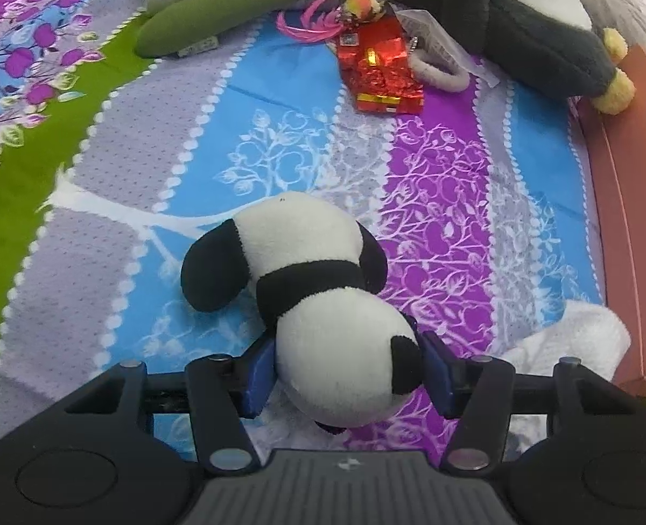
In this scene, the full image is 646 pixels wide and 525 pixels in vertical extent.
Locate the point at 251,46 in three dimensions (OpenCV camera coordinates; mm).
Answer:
(-55, -159, 266)

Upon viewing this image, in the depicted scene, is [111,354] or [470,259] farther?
[470,259]

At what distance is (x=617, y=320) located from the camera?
18.9 cm

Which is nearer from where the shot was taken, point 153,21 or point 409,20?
point 153,21

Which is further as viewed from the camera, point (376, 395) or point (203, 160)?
point (203, 160)

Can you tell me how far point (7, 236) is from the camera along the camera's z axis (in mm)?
163

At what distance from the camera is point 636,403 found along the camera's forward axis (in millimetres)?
65

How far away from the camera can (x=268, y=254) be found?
15.1cm

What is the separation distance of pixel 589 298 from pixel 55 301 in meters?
0.33

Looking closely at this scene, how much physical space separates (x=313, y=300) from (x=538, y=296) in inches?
6.97

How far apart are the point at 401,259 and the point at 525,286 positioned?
8.9cm

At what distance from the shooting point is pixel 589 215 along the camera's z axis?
295mm

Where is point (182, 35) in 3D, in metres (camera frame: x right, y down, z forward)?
(-0.103, -0.159, 0.241)

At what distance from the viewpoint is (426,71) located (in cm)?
28.8

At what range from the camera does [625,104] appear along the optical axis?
28.0cm

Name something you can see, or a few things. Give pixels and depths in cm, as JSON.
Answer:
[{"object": "red foil packet", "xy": [379, 69], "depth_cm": 27.4}, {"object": "small panda plush", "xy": [320, 306], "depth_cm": 13.3}]

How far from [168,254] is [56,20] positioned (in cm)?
22.2

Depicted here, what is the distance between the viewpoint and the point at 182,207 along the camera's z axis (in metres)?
0.20
